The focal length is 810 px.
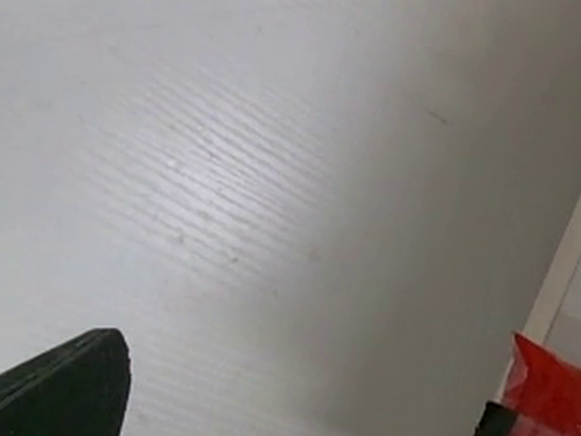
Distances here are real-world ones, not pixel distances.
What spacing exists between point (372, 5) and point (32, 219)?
166 mm

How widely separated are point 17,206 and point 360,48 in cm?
15.2

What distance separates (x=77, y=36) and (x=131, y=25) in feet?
0.066

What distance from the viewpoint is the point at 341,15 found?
1.138 feet

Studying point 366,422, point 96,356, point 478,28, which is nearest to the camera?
point 96,356

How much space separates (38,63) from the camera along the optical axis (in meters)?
0.297

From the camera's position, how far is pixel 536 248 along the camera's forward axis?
37.6 cm

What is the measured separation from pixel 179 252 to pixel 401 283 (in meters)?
0.097

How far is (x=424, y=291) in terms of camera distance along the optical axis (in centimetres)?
35.0

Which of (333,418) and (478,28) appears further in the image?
(478,28)

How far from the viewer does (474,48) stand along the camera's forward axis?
373 millimetres

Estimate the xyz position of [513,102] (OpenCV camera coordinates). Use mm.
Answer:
(106, -55, 379)

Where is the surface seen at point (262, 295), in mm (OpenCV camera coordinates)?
(-10, 31, 321)

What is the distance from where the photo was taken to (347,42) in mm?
346

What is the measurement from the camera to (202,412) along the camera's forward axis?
0.307 m

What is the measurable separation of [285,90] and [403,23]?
6.7 centimetres

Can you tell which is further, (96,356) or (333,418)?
(333,418)

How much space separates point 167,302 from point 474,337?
0.140m

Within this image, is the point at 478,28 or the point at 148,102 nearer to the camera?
the point at 148,102

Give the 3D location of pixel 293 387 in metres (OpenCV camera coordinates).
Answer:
(0.002, 0.067, 0.322)

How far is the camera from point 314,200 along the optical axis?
334 mm

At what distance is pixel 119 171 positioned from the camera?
0.999ft

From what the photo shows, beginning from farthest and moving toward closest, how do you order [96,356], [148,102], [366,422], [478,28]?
[478,28], [366,422], [148,102], [96,356]
